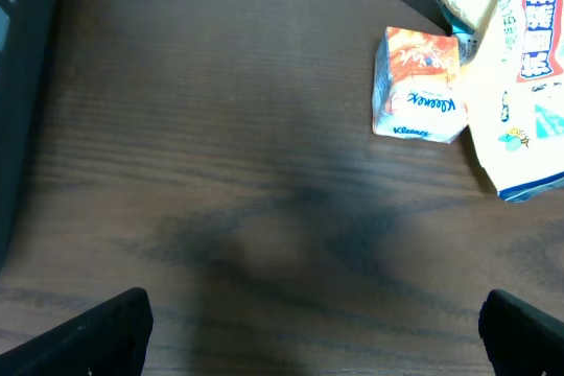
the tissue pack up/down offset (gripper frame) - up by 38 millimetres
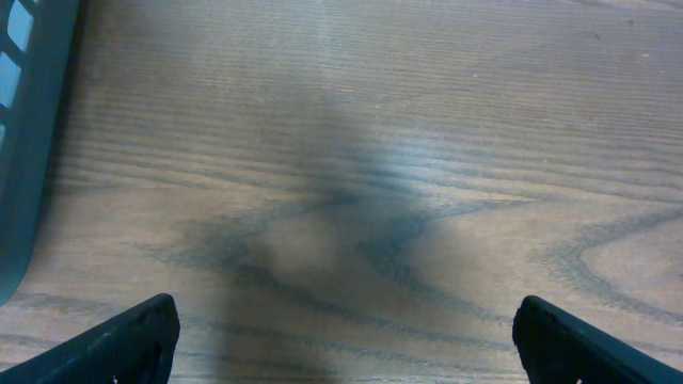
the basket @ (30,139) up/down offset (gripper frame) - up by 15 millimetres
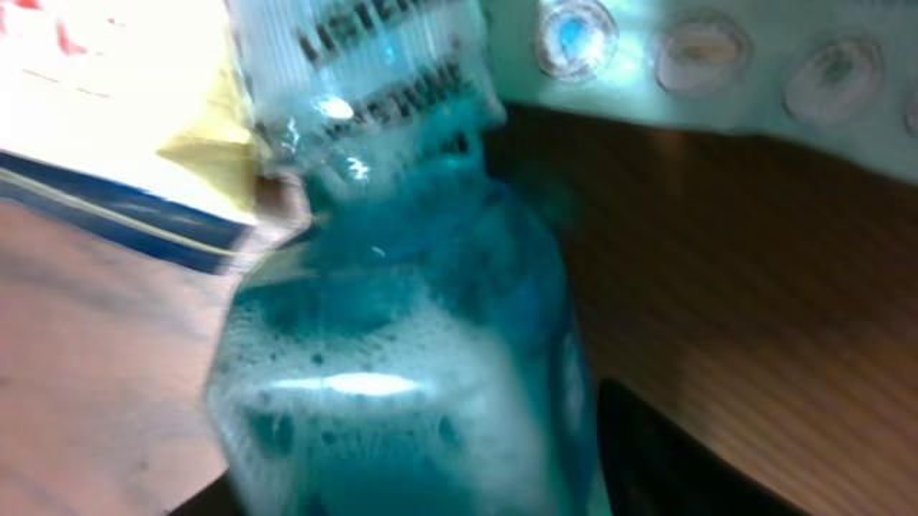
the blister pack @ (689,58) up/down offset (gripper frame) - up by 69 millimetres
